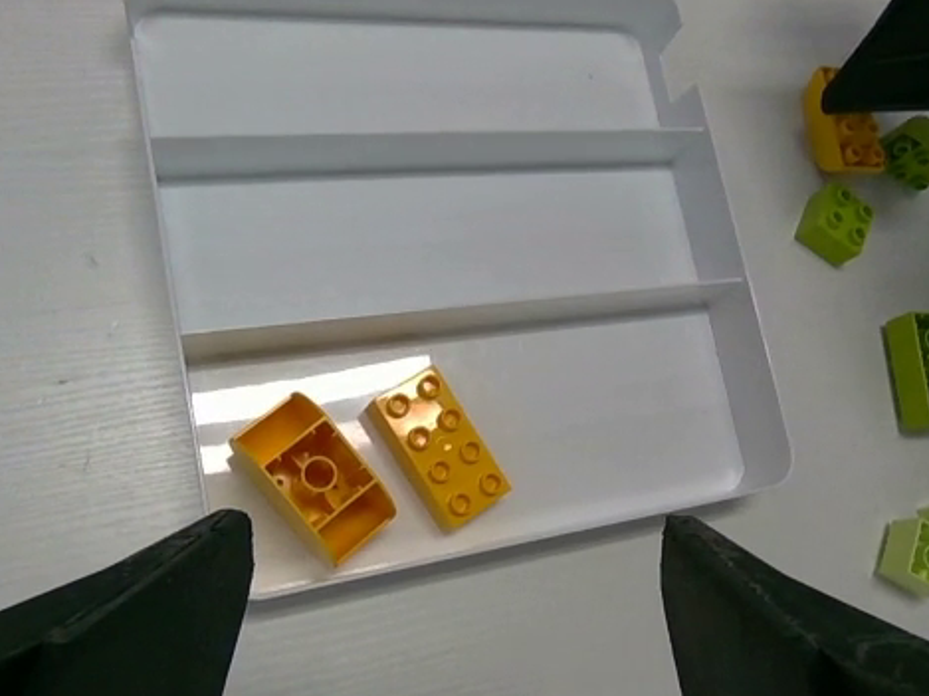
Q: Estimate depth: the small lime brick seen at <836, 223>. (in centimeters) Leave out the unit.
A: 42.2
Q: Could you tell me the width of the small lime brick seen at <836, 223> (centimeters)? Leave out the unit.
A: 3.8
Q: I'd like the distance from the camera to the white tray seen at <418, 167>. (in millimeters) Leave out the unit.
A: 368
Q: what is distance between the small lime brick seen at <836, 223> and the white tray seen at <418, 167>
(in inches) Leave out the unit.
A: 9.1
